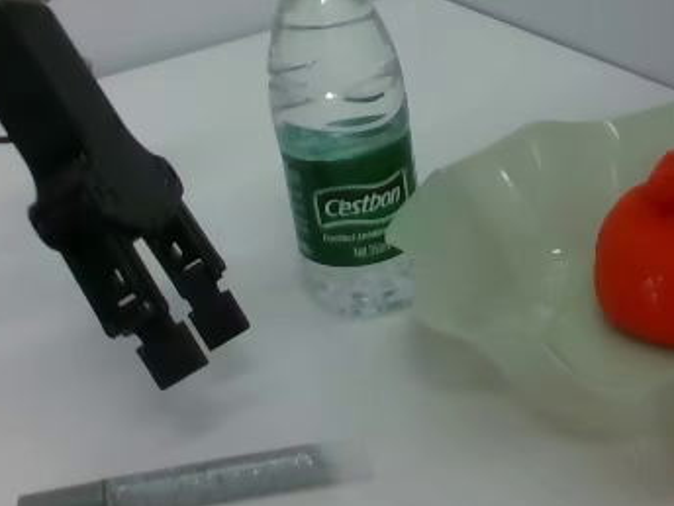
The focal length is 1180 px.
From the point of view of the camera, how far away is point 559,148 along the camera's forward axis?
1.846 feet

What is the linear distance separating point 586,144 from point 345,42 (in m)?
0.141

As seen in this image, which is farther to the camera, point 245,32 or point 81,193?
point 245,32

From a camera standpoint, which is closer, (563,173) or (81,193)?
(81,193)

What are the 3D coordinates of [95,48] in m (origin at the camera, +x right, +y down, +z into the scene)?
(-0.185, -0.157, 0.915)

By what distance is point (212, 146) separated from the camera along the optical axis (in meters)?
0.763

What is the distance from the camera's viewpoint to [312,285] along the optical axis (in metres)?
0.554

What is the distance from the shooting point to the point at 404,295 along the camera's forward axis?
21.57 inches

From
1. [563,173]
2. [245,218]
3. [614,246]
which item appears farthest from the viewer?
[245,218]

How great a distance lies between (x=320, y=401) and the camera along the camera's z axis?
19.57 inches

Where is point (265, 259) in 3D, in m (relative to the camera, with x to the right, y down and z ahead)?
(-0.037, 0.003, 0.614)

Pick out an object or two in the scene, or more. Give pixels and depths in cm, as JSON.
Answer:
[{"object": "art knife", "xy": [179, 483], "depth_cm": 44.8}]

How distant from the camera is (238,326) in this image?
48.2 centimetres

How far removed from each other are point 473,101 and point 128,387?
33.5 centimetres

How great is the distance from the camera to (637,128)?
0.562 meters

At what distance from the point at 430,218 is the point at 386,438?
0.100 meters

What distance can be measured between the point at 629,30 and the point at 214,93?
11.60 inches

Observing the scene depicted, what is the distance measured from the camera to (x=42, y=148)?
43.6 centimetres
